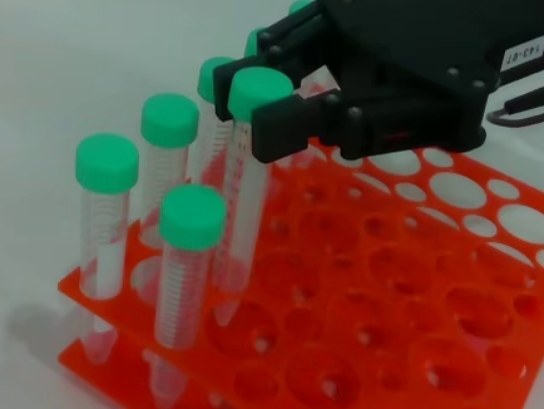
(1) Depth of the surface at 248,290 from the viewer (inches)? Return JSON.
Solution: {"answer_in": 11.5}
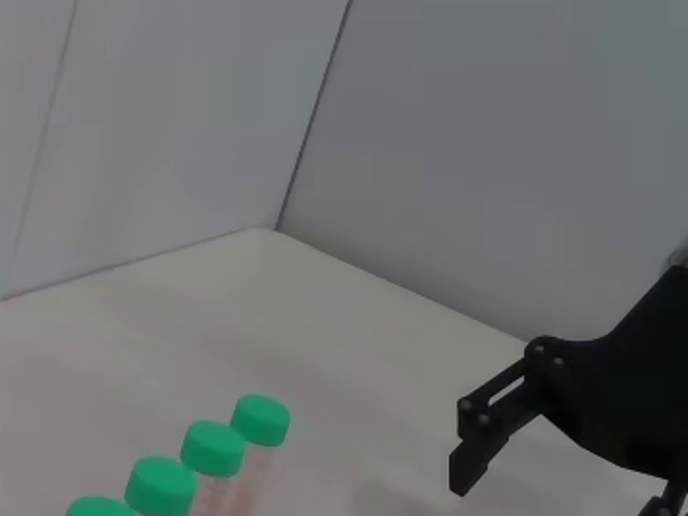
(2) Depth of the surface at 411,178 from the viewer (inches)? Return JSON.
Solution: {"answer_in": 37.5}
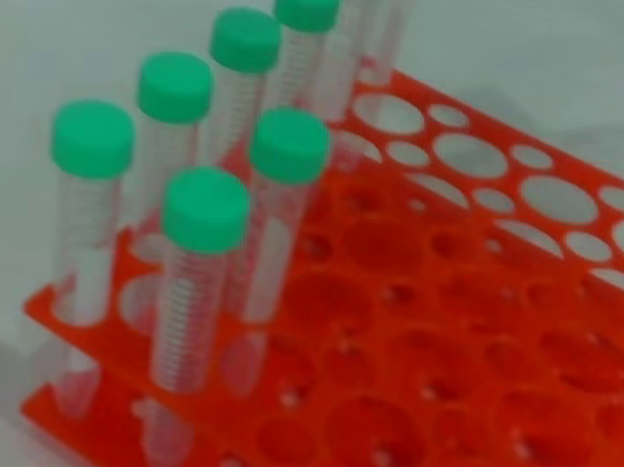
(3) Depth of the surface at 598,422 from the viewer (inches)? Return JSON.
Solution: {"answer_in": 12.2}
